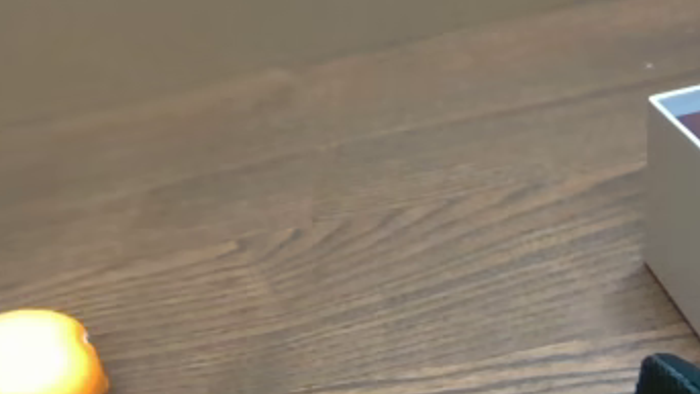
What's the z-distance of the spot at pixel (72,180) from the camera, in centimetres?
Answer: It's about 51.0 cm away.
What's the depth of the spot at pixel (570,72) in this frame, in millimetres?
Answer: I'd estimate 495 mm.
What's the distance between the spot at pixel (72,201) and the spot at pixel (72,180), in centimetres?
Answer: They're about 3.3 cm apart.
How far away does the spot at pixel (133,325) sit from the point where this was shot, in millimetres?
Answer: Estimated at 363 mm.
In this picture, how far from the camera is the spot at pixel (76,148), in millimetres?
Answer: Approximately 556 mm.
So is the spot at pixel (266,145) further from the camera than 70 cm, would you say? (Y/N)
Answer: N
